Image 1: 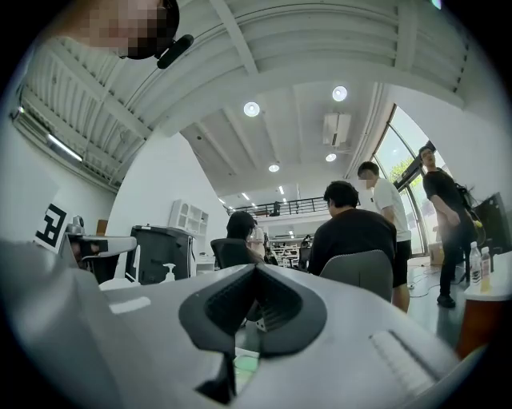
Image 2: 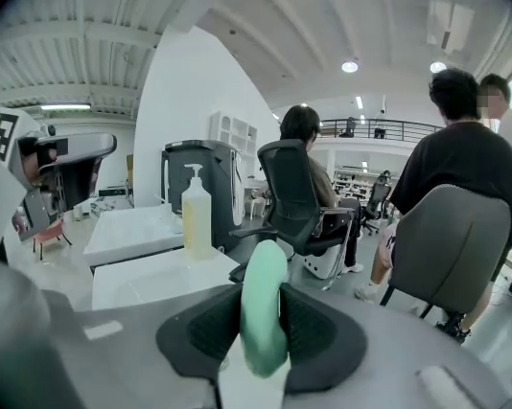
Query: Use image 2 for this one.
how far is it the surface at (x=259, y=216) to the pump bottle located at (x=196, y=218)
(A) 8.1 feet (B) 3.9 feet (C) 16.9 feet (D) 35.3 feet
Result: (A)
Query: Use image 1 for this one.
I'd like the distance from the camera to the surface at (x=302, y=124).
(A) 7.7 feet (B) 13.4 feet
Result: (B)
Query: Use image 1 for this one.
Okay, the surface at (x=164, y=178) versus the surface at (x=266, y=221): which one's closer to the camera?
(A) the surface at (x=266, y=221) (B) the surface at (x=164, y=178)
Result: (B)
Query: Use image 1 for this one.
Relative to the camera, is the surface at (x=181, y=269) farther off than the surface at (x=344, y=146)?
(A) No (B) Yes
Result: (A)
